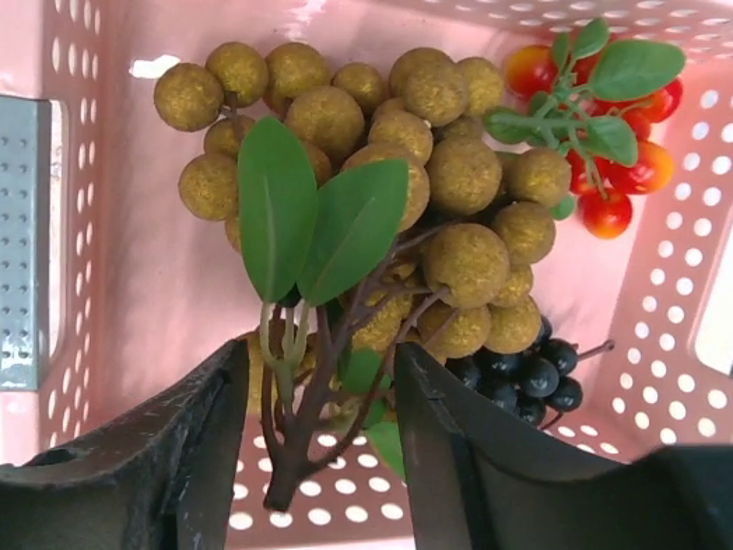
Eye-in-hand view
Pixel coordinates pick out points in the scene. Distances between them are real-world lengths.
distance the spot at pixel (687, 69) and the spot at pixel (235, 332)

They're about 24.7 centimeters apart.

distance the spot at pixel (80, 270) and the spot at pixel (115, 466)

They're about 14.5 centimeters apart.

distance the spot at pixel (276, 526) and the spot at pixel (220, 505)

They're about 12.2 centimeters apart.

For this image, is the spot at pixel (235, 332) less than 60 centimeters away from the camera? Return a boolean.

true

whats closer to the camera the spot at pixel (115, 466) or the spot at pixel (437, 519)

Pretty sure it's the spot at pixel (115, 466).

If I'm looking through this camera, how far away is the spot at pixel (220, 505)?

About 9.8 centimeters.

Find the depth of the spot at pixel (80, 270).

Approximately 18.5 centimeters.

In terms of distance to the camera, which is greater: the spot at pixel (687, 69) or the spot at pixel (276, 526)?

The spot at pixel (687, 69), it's more distant.

